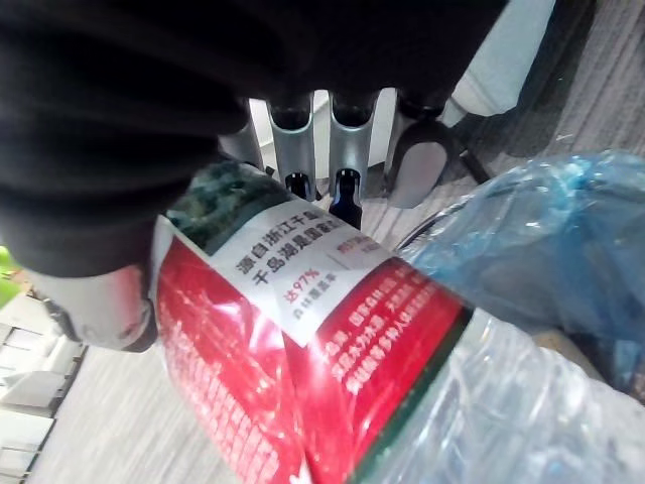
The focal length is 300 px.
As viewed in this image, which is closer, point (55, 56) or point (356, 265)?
point (55, 56)

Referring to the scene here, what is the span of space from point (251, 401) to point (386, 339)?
0.033 m

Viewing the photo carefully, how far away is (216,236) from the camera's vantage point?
0.245 ft

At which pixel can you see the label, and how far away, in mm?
(303,343), 62 mm

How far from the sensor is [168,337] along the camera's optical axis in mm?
80

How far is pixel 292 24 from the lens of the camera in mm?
47

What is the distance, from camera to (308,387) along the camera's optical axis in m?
0.061

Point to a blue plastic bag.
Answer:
(544, 223)

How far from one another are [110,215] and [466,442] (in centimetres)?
7.6

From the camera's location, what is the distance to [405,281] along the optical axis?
6.8cm

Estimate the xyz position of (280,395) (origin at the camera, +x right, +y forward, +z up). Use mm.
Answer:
(-7, 63, -29)

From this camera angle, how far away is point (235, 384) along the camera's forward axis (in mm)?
68

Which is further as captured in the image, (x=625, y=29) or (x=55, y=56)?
(x=625, y=29)

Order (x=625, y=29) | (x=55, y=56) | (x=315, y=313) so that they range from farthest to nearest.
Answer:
(x=625, y=29), (x=315, y=313), (x=55, y=56)

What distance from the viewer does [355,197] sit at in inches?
5.26

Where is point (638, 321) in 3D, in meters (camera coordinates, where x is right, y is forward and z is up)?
(0.152, 0.139, -0.032)

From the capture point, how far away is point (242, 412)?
6.8cm

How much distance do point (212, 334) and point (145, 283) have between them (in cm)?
2.4
